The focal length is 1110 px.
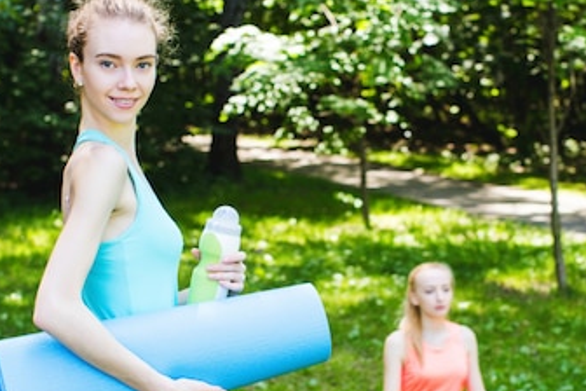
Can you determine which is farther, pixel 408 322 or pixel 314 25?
pixel 314 25

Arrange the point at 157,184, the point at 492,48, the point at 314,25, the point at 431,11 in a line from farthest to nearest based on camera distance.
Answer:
the point at 492,48 > the point at 157,184 > the point at 314,25 > the point at 431,11

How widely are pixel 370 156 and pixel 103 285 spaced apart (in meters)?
19.4

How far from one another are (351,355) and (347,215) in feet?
18.7

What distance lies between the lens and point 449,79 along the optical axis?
431 inches

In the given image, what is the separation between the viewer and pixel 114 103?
241 cm

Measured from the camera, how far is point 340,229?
461 inches

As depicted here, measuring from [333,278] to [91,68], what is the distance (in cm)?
689

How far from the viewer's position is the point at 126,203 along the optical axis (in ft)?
7.69

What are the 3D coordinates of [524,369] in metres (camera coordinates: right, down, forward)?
(1.44, 1.08, 6.83)

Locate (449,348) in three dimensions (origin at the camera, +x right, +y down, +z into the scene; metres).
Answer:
(0.75, 0.74, 5.31)

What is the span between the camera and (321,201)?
14214 mm

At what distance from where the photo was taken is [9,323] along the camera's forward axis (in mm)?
7882

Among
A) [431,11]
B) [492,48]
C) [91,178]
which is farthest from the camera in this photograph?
[492,48]

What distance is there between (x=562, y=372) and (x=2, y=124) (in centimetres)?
854

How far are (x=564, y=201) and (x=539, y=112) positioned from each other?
222 inches

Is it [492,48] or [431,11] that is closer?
[431,11]

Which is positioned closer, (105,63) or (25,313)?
(105,63)

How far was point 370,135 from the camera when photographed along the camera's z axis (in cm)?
2389

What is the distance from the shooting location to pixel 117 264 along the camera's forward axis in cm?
237

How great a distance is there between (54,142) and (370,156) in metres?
8.98

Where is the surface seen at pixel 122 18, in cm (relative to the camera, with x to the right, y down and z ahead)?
(-37, -38, 243)

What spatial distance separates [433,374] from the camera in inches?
207
